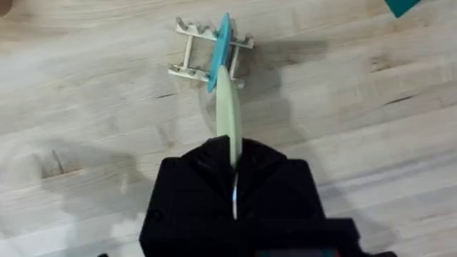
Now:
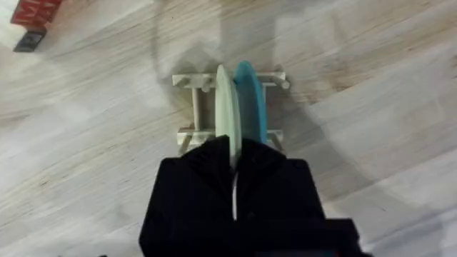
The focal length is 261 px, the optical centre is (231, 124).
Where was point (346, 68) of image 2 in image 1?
[297, 49]
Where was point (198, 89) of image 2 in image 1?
[192, 37]
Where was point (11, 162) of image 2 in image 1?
[42, 64]
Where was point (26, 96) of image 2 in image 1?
[71, 19]
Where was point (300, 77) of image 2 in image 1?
[265, 48]
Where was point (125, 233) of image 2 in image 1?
[110, 142]
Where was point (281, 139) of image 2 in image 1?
[243, 87]
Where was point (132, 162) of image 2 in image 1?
[131, 84]
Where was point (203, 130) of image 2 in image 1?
[189, 67]
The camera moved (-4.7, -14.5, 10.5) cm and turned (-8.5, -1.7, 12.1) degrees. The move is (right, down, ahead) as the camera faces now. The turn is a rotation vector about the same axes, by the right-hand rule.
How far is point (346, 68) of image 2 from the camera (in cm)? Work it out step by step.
Match in image 1: (297, 49)
Lens distortion: small
With the camera's turn undone = (297, 49) rotated by (8.5, 1.7, -12.1) degrees = (287, -10)
Disparity in y = -10 − 68 = -78 px
Pixels from centre = -10 − 124 = -134 px
Depth = (focal length × move down − pixels from centre × move ahead) ÷ disparity = (261 × (-14.5) − (-134) × 10.5) ÷ (-78) = (-3784.5 − (-1407)) ÷ (-78) = -2377.5 ÷ (-78) = 30.5 cm
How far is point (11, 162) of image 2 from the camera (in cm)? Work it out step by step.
Match in image 1: (42, 64)
Lens distortion: small
With the camera's turn undone = (42, 64) rotated by (8.5, 1.7, -12.1) degrees = (35, 65)
Disparity in y = 65 − 162 = -97 px
Pixels from centre = 65 − 124 = -59 px
Depth = (focal length × move down − pixels from centre × move ahead) ÷ disparity = (261 × (-14.5) − (-59) × 10.5) ÷ (-97) = (-3784.5 − (-619.5)) ÷ (-97) = -3165 ÷ (-97) = 32.6 cm
